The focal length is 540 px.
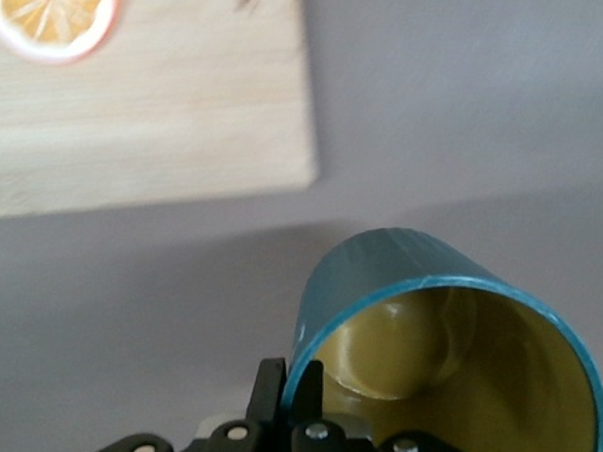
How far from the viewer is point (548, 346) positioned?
156 millimetres

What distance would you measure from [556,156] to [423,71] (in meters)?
0.086

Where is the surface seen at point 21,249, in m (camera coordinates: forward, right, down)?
(0.274, -0.140, 0.011)

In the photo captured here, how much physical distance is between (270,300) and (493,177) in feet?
0.441

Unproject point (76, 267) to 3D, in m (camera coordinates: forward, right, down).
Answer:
(0.277, -0.114, 0.021)

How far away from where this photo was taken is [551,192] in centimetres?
28.2

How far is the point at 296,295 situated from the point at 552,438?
0.507ft

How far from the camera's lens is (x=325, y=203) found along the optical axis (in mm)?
277

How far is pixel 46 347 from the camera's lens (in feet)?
0.933

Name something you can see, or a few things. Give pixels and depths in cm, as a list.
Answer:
- cup (454,373): 21.6 cm

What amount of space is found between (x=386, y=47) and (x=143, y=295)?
6.99 inches

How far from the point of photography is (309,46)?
262mm

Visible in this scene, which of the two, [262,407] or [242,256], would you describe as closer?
[262,407]

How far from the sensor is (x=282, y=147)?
0.835 ft

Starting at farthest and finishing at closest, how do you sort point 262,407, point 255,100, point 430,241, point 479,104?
point 479,104
point 255,100
point 430,241
point 262,407

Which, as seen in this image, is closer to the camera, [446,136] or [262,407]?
[262,407]

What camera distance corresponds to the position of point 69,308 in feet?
0.922

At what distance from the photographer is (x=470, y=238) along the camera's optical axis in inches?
11.19
